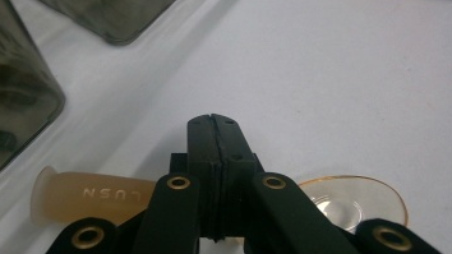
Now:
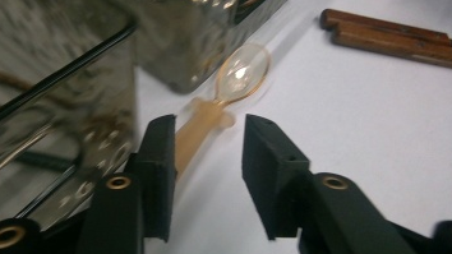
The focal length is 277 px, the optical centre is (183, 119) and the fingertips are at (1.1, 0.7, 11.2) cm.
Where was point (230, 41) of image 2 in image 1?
out of view
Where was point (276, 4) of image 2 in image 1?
out of view
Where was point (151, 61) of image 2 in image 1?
[80, 11]
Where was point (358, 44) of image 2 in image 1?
out of view
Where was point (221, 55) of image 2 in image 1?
out of view
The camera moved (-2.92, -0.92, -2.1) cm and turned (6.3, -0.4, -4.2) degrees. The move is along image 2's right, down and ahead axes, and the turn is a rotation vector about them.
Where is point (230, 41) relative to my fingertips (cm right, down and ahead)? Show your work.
Match in image 1: out of view, so can't triangulate
Depth ≈ 17.2 cm
Right of the camera = (x − centre x) × depth ÷ focal length = (230 − 183) × 17.2 ÷ 277 = 2.9 cm
Down from the camera = (y − centre y) × depth ÷ focal length = (41 − 119) × 17.2 ÷ 277 = -4.8 cm
From the fingertips = (right, down, depth) − fingertips = (2.9, -4.8, 17.2) − (1.1, 0.7, 11.2) = (1.8, -5.5, 6.0) cm
Between the fingers? no
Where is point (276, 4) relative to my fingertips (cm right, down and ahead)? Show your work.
Match in image 1: out of view, so can't triangulate
Depth ≈ 21.0 cm
Right of the camera = (x − centre x) × depth ÷ focal length = (276 − 183) × 21.0 ÷ 277 = 7.1 cm
Down from the camera = (y − centre y) × depth ÷ focal length = (4 − 119) × 21.0 ÷ 277 = -8.7 cm
From the fingertips = (right, down, depth) − fingertips = (7.1, -8.7, 21.0) − (1.1, 0.7, 11.2) = (6.0, -9.4, 9.8) cm
Between the fingers? no
